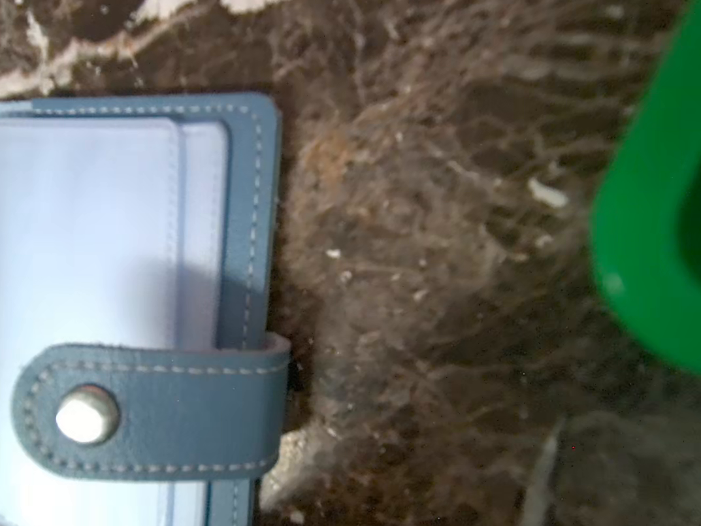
Q1. Looking at this photo, is pixel (368, 355) or the green tray located at (652, 245) farther from where the picture was taken? Reply in plain English.
A1. Pixel (368, 355), I'd say.

Q2. Length of the straight line joining pixel (40, 373) and the green tray located at (652, 245), in centimeters? No need to be exact. Reply in plain English.
A2. About 8 cm, straight-line.

Q3. Between pixel (40, 373) and pixel (541, 490), what's closest to the camera? Reply in plain English.
A3. Pretty sure it's pixel (40, 373).

